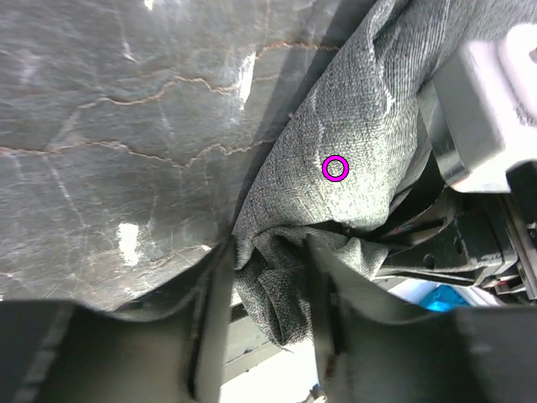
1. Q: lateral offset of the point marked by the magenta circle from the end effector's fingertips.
The sideways correction needed to align the end effector with the point marked by the magenta circle is 0.026 m right.
